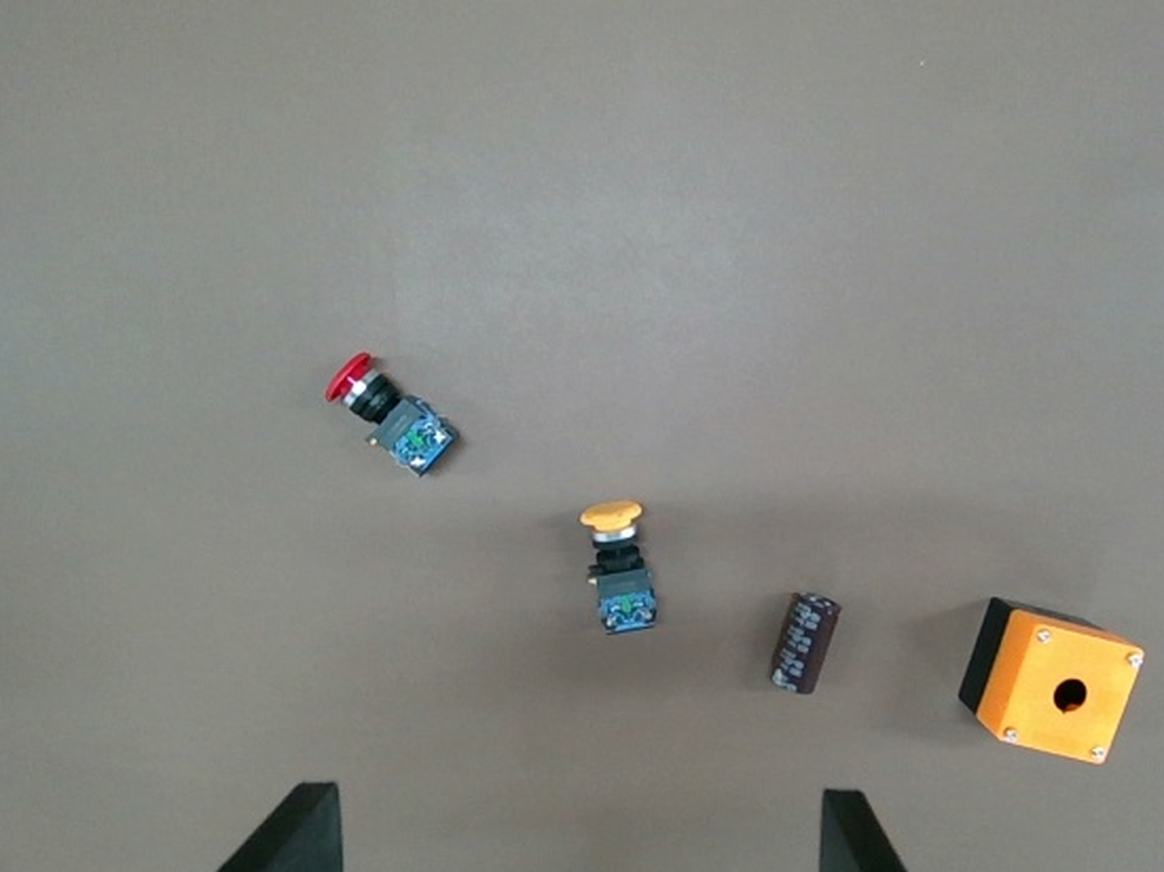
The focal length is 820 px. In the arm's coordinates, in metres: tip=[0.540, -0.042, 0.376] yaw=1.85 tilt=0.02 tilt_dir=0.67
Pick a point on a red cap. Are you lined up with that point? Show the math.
Red cap: pixel (356, 369)
Where the gripper would land: (614, 530)
Gap right in the image ~ -0.153 m
Gap up in the image ~ 0.100 m
Image right, in the arm's axes = (cos(yaw), sin(yaw)) = (cos(1.85), sin(1.85)) = (-0.276, 0.961)
Image up, in the arm's axes = (-sin(yaw), cos(yaw)) = (-0.961, -0.276)
Move = gap right * image right + gap up * image up = -0.153 * (-0.276, 0.961) + 0.100 * (-0.961, -0.276) = (-0.054, -0.175) m
Target = tip + move = (0.540, -0.042) + (-0.054, -0.175) = (0.486, -0.217) m
Length of the move = sqrt((-0.054)**2 + (-0.175)**2) = 0.183 m
Lined up (within 0.02 m)? 0.183 >= 0.02, so no
